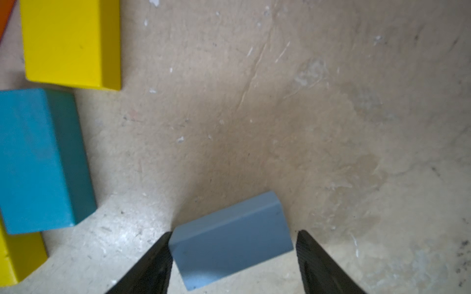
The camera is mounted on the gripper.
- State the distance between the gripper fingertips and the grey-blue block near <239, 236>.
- About 1.3 centimeters.
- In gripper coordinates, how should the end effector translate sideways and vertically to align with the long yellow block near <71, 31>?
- It's 6.6 centimeters to the left and 9.7 centimeters up in the gripper's frame.
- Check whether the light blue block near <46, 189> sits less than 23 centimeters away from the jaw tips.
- yes
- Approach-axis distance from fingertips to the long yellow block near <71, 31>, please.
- Still 1.6 centimeters.
